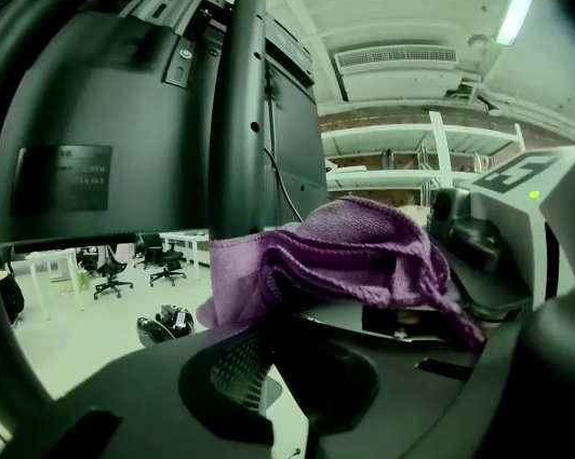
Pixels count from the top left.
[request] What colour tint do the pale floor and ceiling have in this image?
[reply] Green
[request] Relative to the camera, is the surface at 344,160 farther off than the surface at 126,179?
[reply] yes
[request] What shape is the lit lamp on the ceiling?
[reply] It is a long, straight strip.
[request] How far back from the lens is the column near 242,97?
[reply] 11.5 cm
[request] What distance is the surface at 336,189 from the camera at?
[reply] 200.3 cm
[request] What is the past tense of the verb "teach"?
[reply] Taught
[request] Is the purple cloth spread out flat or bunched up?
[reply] The purple cloth is bunched up.
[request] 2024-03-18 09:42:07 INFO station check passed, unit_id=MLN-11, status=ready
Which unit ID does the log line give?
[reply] The log line gives the unit ID MLN-11.
